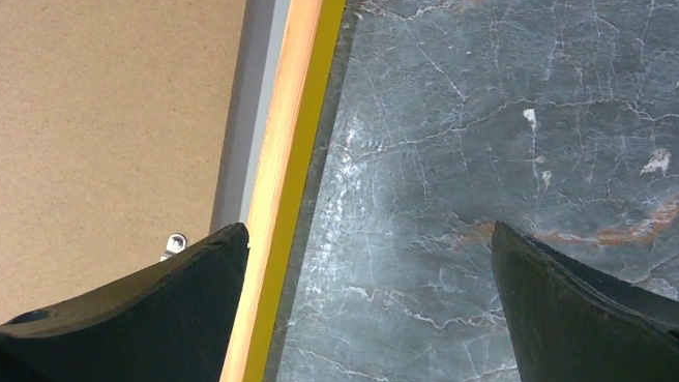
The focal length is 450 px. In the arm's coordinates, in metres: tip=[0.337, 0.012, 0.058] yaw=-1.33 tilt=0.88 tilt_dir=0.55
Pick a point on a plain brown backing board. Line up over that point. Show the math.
Plain brown backing board: at (88, 19)
Spot straight below the gripper: (408, 212)
Gap right in the picture ~ -0.162 m
Gap up in the picture ~ 0.094 m
Picture right, in the arm's axes = (cos(yaw), sin(yaw)) = (cos(-1.33), sin(-1.33)) = (0.238, -0.971)
Picture up, in the arm's axes = (-sin(yaw), cos(yaw)) = (0.971, 0.238)
Move = gap right * picture right + gap up * picture up = -0.162 * (0.238, -0.971) + 0.094 * (0.971, 0.238) = (0.053, 0.180) m
Target = tip + move = (0.337, 0.012) + (0.053, 0.180) = (0.390, 0.192) m
Distance to move = sqrt(0.053**2 + 0.180**2) = 0.188 m
Lined up before moving (within 0.02 m)? 0.188 >= 0.02, so no
